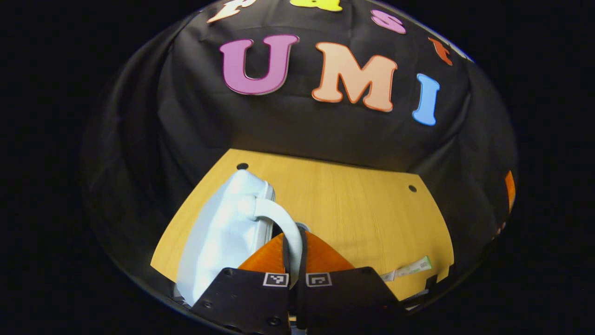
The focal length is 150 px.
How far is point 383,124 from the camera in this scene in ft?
1.795

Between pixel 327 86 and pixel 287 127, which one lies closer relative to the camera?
pixel 327 86

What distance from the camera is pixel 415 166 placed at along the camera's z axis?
0.689 m

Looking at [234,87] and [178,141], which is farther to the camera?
[178,141]

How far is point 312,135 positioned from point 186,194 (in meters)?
0.874

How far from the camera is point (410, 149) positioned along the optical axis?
611 millimetres

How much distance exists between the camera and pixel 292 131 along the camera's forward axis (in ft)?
2.010

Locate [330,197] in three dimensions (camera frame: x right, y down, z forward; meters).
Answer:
(0.120, 0.110, 0.510)

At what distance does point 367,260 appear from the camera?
1.025 ft

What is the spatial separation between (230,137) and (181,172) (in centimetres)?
45.3

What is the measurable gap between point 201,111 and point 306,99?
0.464 meters

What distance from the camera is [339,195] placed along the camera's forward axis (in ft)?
1.709

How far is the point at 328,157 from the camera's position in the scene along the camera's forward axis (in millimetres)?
697

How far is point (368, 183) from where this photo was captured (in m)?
0.582

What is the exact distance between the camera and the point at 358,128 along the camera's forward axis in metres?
0.573

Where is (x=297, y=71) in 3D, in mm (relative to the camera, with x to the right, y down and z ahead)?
(2, -398, 424)

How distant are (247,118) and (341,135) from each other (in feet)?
1.353

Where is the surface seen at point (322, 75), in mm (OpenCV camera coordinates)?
(92, -386, 426)

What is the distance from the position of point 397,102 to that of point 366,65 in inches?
8.78

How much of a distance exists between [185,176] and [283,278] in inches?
38.67

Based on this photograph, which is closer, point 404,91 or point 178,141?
point 404,91
